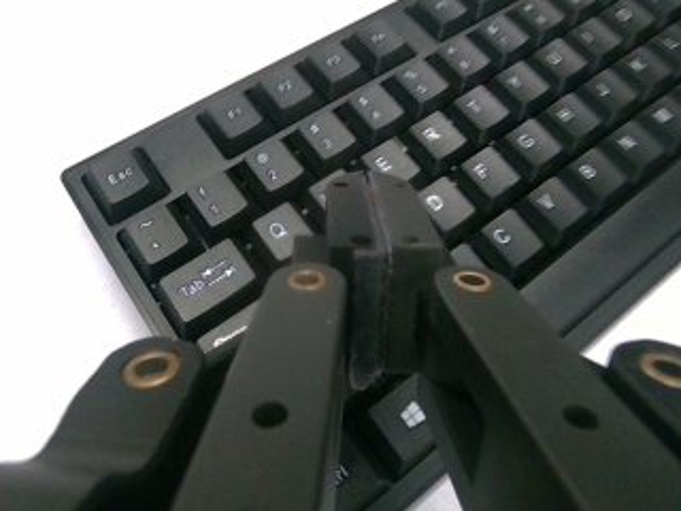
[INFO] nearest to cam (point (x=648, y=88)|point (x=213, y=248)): Point (x=213, y=248)
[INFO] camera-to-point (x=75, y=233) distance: 14.3 cm
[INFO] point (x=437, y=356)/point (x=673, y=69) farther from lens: Point (x=673, y=69)
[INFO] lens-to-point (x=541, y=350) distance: 6.4 cm
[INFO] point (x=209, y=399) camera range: 6.6 cm
